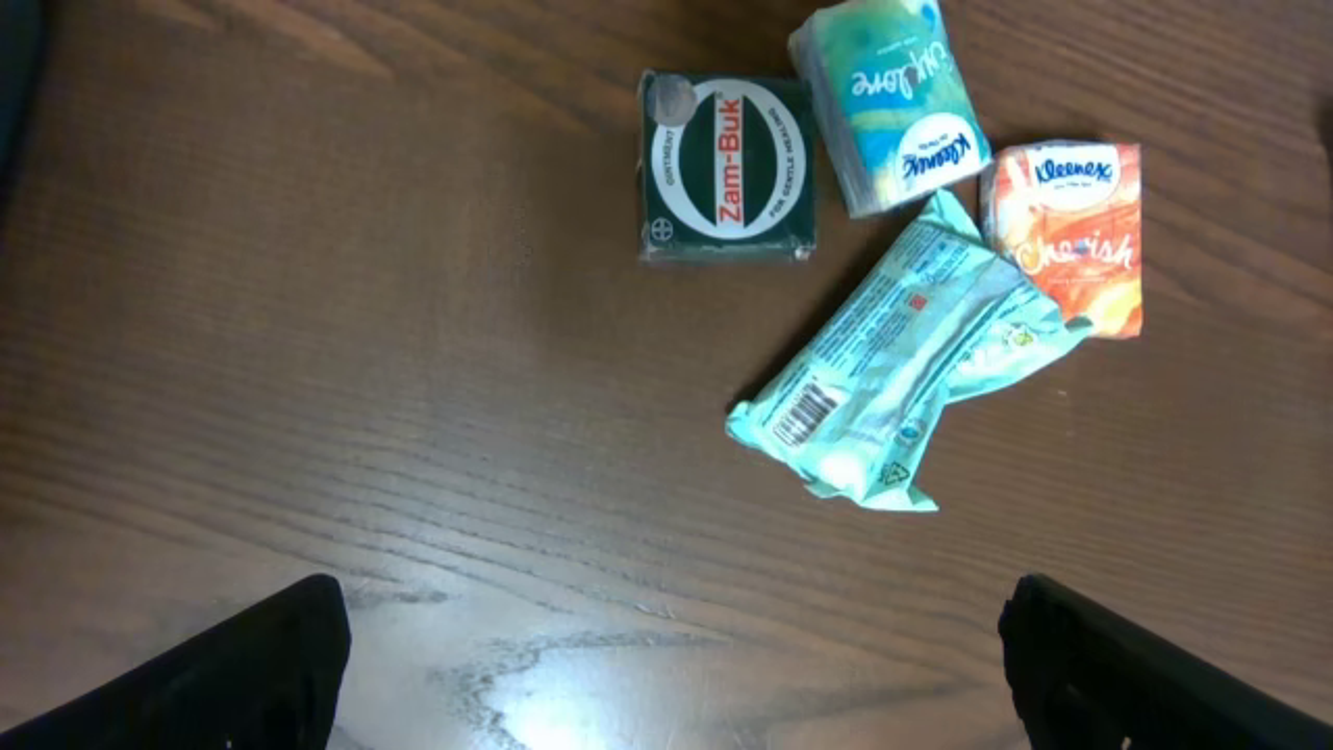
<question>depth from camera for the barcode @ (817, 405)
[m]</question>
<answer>0.244m.</answer>
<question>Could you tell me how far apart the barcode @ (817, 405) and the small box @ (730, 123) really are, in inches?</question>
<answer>4.1in.</answer>
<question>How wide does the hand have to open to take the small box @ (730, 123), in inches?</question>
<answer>2.4in.</answer>
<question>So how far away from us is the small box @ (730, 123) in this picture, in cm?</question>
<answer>23.8cm.</answer>
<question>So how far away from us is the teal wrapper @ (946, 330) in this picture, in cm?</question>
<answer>24.1cm.</answer>
